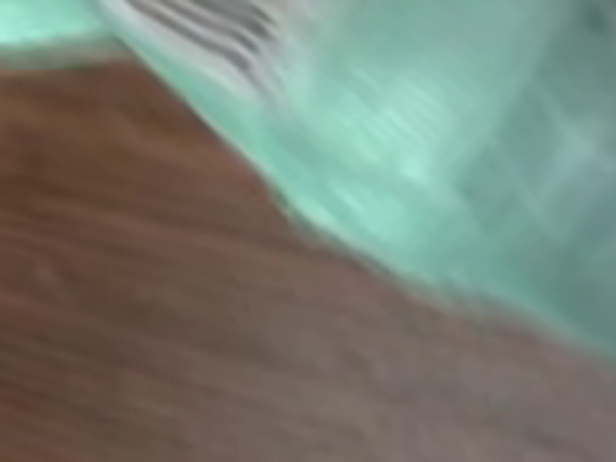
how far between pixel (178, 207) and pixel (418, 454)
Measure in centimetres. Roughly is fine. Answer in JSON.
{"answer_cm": 3}

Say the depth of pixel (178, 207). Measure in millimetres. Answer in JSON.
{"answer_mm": 102}

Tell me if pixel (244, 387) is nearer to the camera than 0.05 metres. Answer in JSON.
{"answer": false}

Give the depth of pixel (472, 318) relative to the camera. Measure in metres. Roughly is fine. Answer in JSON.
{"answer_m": 0.10}

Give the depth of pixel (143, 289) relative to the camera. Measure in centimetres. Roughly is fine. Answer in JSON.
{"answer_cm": 11}

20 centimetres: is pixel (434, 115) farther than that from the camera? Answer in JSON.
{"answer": false}

